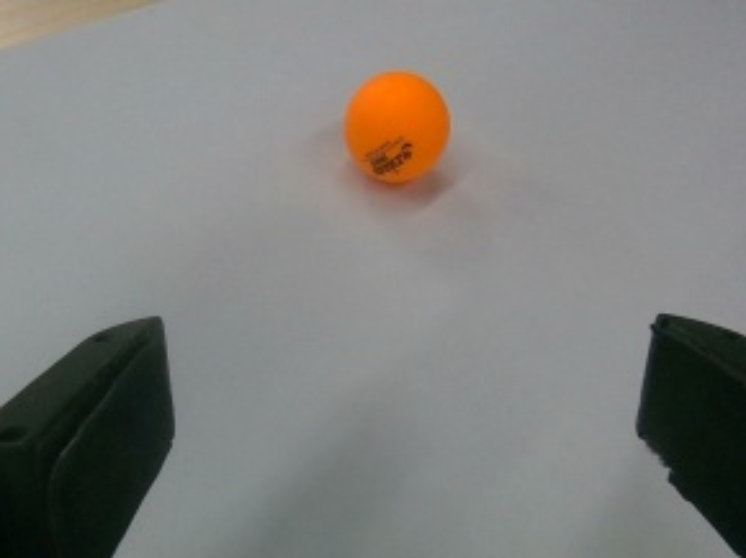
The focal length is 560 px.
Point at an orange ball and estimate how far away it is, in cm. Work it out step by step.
Position in the image: (397, 111)
Edge pixels: (397, 73), (397, 183)
Size in pixels = 183 − 73 = 110 px
Real size ≈ 3.9 cm
Distance = focal length × real size ÷ size in pixels = 560 × 3.9 ÷ 110 = 19.9 cm
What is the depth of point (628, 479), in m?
0.156
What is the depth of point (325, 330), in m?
0.181
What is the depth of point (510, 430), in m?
0.163
